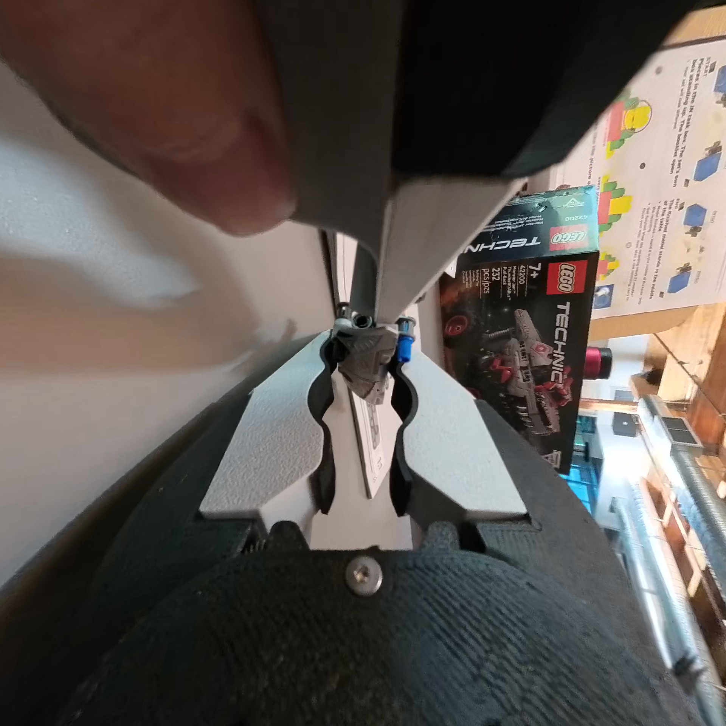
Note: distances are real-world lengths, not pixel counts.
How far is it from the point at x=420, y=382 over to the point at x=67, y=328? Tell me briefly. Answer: 9.0 cm
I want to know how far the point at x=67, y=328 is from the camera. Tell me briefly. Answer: Approximately 6.7 cm.
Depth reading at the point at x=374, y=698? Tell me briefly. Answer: Looks like 3.8 cm.
